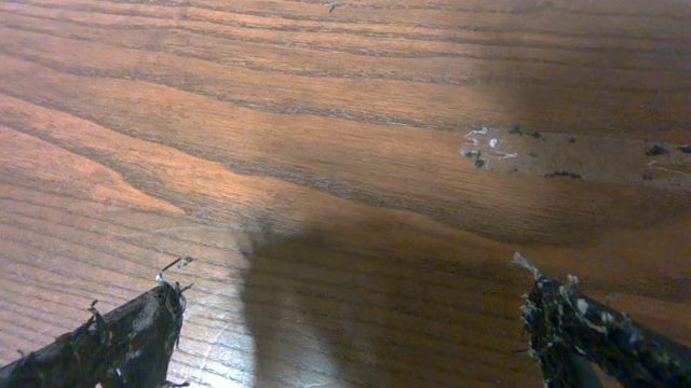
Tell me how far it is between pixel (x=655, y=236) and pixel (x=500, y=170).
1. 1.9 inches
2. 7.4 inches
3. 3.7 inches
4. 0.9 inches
1. 1.9 inches

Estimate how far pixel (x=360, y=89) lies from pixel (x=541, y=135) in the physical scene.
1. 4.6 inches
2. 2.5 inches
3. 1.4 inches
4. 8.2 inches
2. 2.5 inches

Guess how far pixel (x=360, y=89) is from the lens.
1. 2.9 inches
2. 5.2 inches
2. 5.2 inches

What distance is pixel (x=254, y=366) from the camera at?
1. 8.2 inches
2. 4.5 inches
2. 4.5 inches

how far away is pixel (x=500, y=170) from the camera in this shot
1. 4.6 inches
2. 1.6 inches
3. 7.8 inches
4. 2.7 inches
1. 4.6 inches

